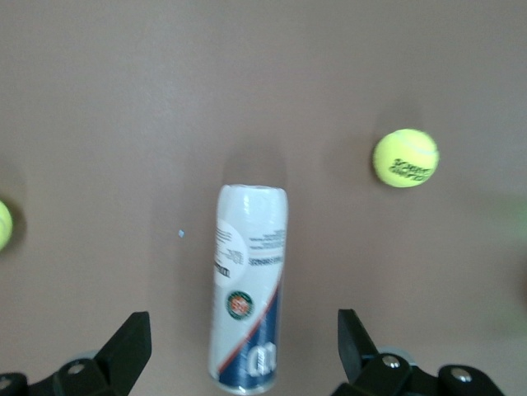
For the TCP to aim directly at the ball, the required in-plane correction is 6.6 inches right and 3.3 inches up.
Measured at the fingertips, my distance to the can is 6.1 inches.
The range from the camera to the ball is 13.7 inches.
